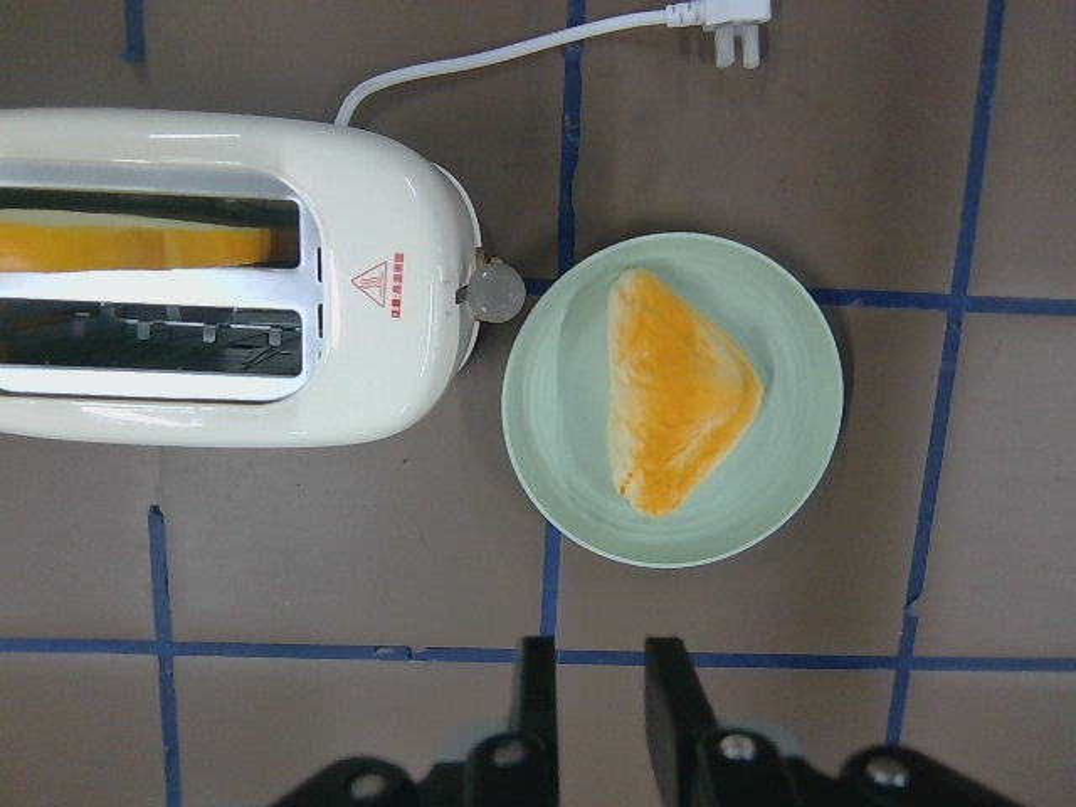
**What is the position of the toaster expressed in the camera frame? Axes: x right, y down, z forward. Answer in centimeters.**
(-12.7, -4.7, 30.3)

